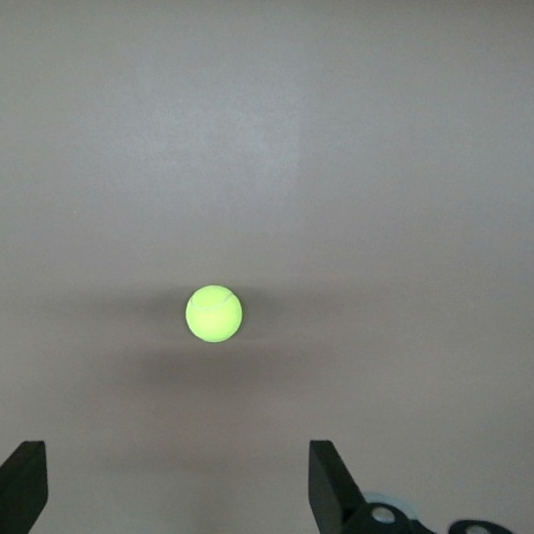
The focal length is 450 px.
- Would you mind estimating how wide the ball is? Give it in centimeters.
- 6.4 centimeters
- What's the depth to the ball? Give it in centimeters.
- 48.7 centimeters
